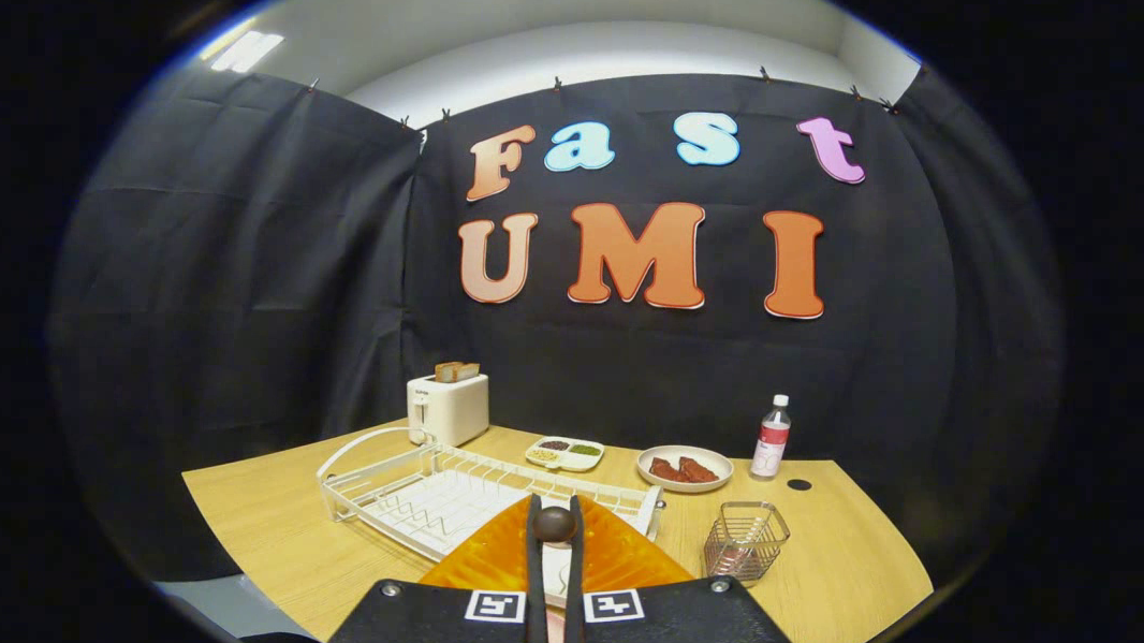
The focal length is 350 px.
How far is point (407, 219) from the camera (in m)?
1.16
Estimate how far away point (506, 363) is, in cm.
99.6
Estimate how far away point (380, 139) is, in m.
0.99
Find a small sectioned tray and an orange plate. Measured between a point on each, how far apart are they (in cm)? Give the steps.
Small sectioned tray: pixel (566, 452), depth ≈ 69.8 cm
Orange plate: pixel (490, 564), depth ≈ 8.9 cm
Gap in the image plane ≈ 16.6 cm
Depth gap = 69.8 - 8.9 = 60.9 cm
Straight-line distance = √(gap in the image plane² + depth gap²) = √(16.6² + 60.9²) = 63.1 cm
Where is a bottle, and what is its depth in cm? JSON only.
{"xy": [770, 438], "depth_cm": 53.3}
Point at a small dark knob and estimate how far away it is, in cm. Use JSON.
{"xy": [554, 523], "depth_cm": 11.0}
